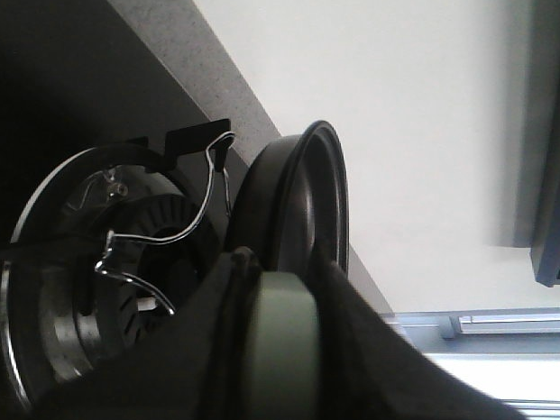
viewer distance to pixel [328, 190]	0.271 m
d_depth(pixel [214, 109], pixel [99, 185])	0.166 m
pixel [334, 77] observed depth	0.456 m
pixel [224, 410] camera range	0.078 m
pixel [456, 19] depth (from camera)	0.380 m
